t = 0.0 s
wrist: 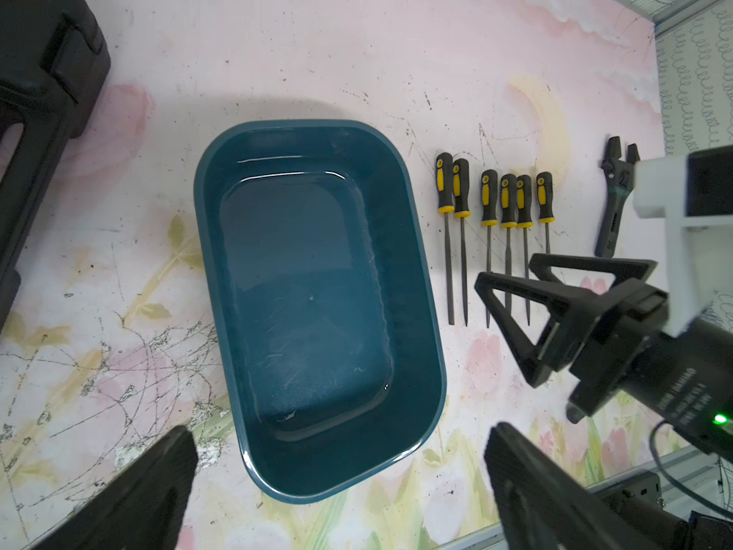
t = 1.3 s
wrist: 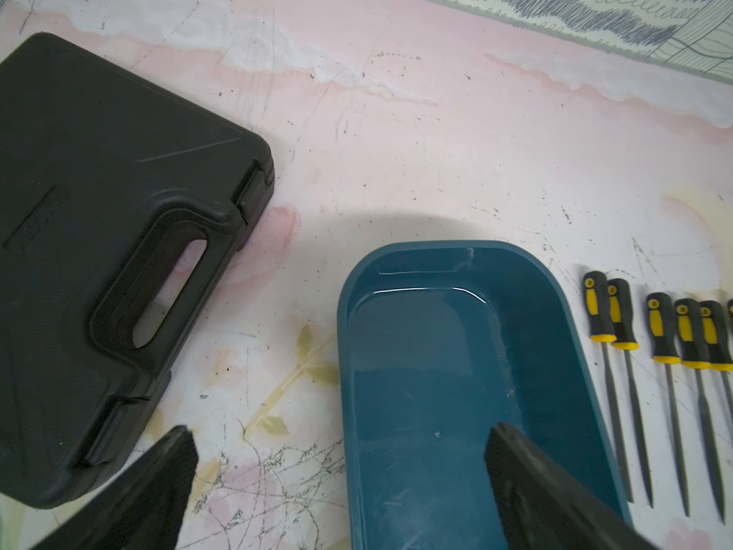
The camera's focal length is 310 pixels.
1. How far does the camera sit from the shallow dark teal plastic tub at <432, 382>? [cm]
25.6 cm
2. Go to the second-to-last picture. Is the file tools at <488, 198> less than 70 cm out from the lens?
Yes
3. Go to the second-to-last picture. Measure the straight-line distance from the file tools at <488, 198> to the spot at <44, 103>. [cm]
39.2 cm
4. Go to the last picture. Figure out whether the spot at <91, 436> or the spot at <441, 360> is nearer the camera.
The spot at <91, 436>
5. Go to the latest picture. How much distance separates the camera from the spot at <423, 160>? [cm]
32.1 cm
